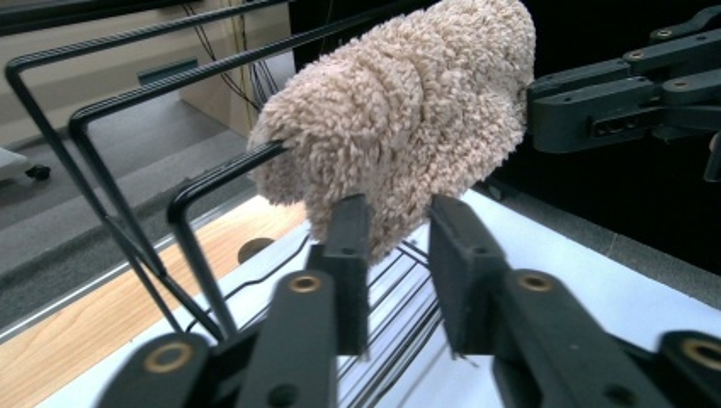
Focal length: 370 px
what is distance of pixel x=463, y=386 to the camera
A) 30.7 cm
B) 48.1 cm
A
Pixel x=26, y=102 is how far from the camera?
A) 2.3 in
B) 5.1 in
B
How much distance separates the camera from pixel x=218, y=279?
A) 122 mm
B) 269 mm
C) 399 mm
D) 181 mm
C
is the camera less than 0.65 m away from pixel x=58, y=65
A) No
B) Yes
A
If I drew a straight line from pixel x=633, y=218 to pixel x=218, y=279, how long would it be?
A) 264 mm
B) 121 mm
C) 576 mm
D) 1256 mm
D
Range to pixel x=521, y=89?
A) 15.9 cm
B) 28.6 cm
A
